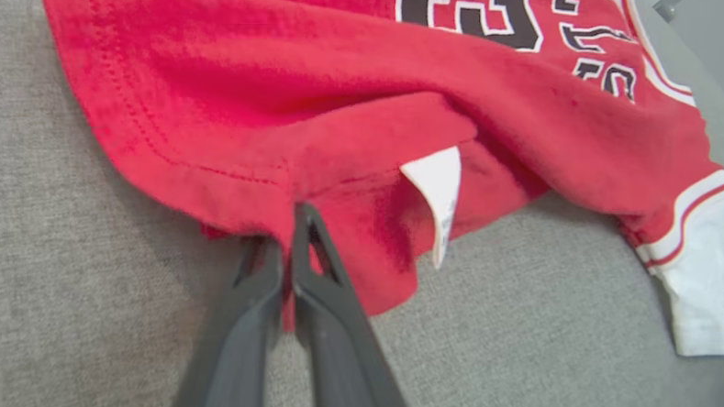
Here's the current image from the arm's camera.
> How much distance separates the camera from the spot at pixel (506, 215)? Roughly is fine.
21 centimetres
> How much is the distance from the spot at pixel (554, 165) to the spot at pixel (506, 215)? Roughly is fine.
3 centimetres
> Can you estimate how far the spot at pixel (68, 74) is from the spot at pixel (374, 368)? Roughly is fine.
12 centimetres
> What is the distance between the camera and the spot at pixel (42, 393)? Roughly is fine.
10 centimetres
> The spot at pixel (202, 160) — depth? Roughly is fine.
12 centimetres
> Please give distance of the spot at pixel (202, 160) from the spot at pixel (42, 393). Roughly is fine.
7 centimetres
> Camera distance of the spot at pixel (68, 74)? Roughly is fine.
12 centimetres
